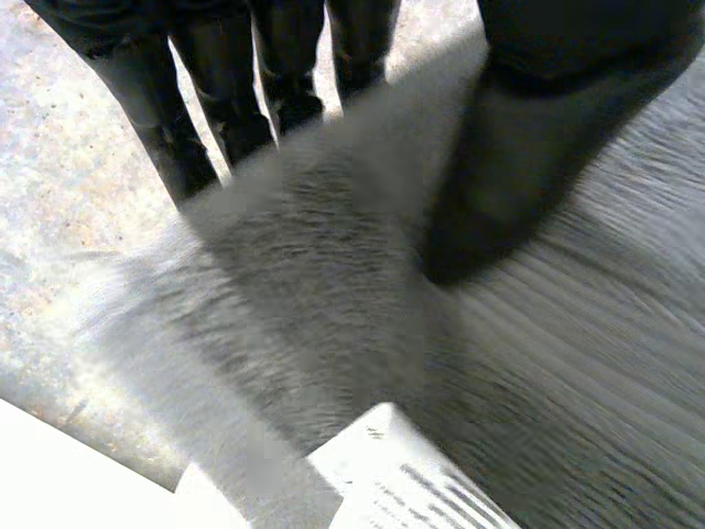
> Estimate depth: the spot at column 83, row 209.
It's about 44.6cm away.
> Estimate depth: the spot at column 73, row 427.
It's about 47.1cm away.
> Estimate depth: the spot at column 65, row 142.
It's about 43.3cm away.
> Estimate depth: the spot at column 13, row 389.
It's about 45.0cm away.
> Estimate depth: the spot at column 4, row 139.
It's about 41.8cm away.
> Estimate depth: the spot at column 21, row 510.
It's about 35.0cm away.
